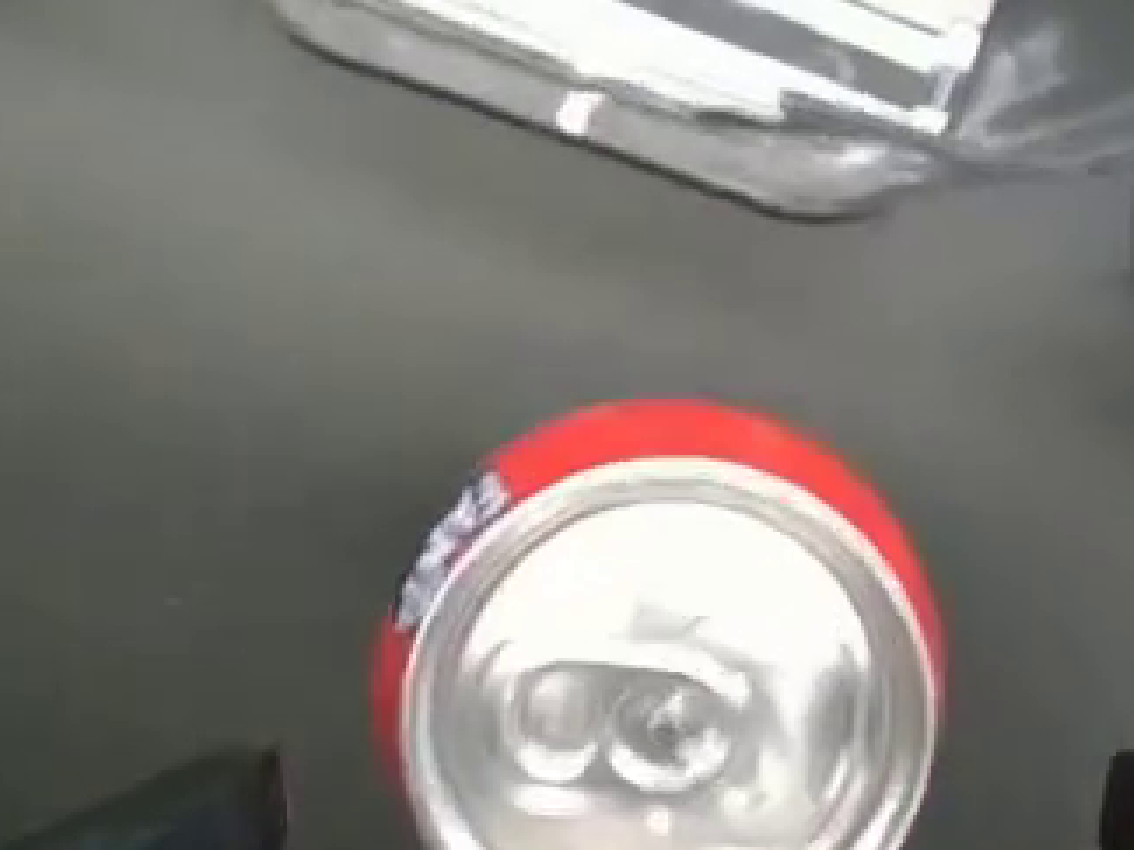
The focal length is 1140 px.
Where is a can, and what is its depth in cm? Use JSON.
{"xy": [659, 659], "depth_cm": 11.7}
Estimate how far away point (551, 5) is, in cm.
22.1
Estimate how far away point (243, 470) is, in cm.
23.6
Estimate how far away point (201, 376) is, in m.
0.23
